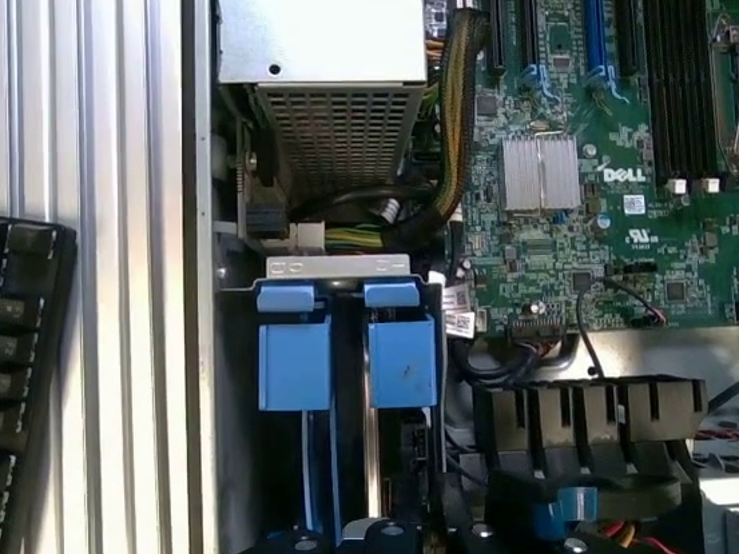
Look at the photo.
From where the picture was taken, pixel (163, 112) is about 13in away.
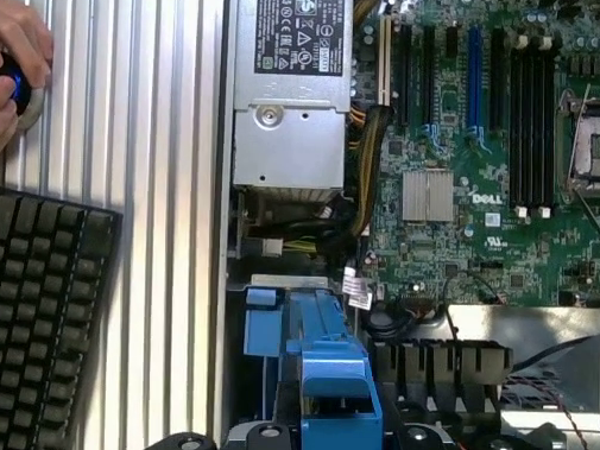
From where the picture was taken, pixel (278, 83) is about 10in away.
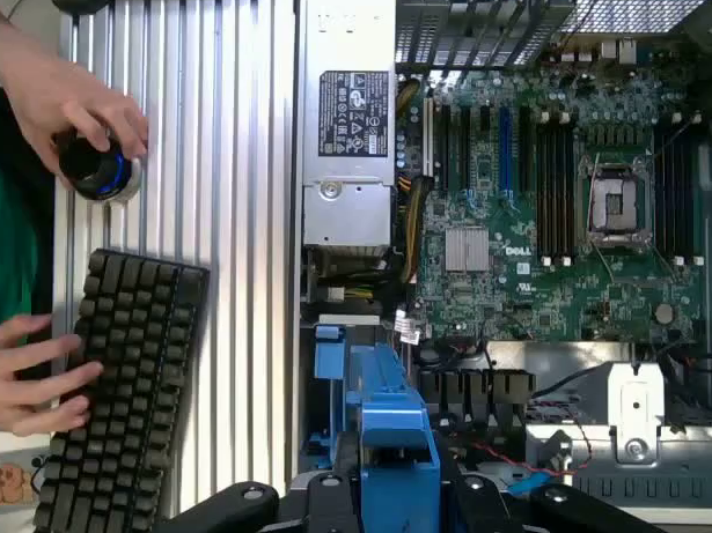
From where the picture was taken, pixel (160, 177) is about 20in away.
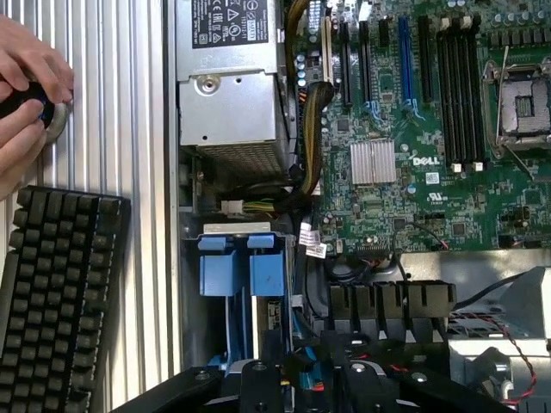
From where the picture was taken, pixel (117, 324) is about 15in away.
